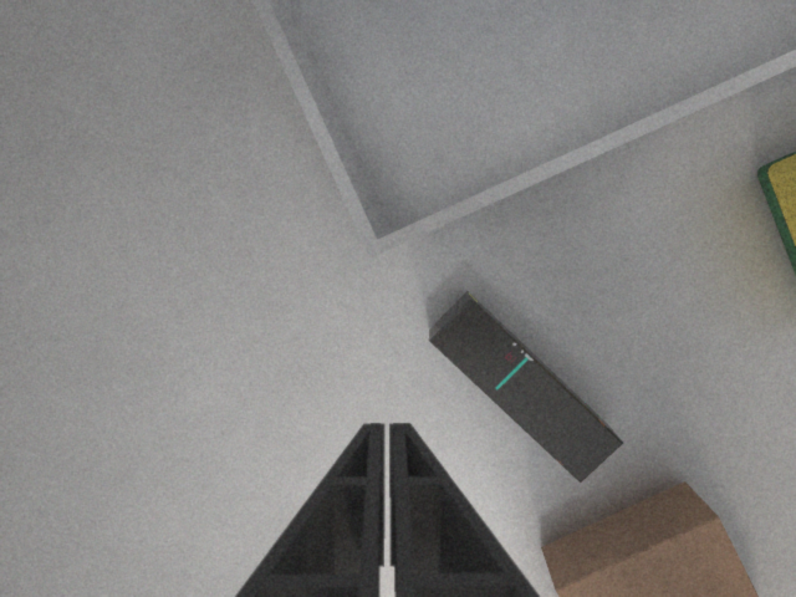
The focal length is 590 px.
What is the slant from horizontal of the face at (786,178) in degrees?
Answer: 90
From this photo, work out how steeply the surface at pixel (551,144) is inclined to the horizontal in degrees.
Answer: 0
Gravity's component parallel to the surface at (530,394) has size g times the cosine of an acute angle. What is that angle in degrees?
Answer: 90
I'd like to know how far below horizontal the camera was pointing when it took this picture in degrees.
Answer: 81
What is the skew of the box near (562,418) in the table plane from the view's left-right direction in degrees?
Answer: 43
